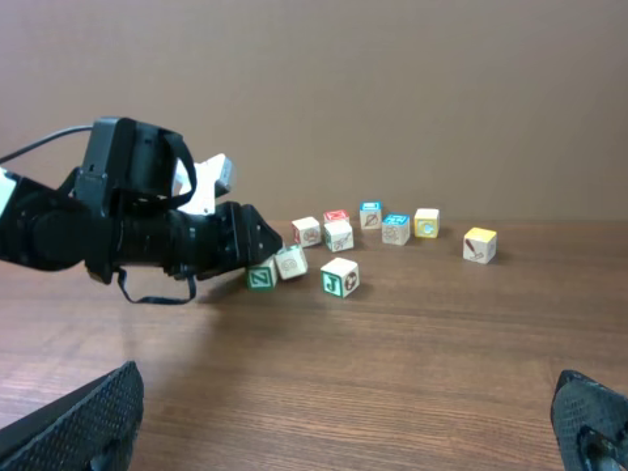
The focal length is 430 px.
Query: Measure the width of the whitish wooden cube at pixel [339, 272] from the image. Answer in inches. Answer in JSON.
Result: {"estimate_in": 1.6}
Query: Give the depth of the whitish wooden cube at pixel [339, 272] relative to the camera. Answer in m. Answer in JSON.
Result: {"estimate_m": 0.457}
